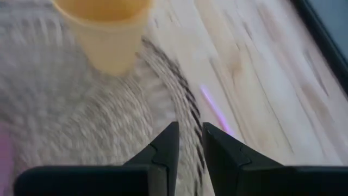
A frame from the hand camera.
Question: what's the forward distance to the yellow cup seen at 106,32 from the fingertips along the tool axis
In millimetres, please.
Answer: about 53 mm

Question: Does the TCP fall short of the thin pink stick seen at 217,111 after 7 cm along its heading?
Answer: yes

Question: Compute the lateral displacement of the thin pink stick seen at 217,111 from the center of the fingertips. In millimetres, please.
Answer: right by 50 mm

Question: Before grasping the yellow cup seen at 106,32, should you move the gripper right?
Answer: no

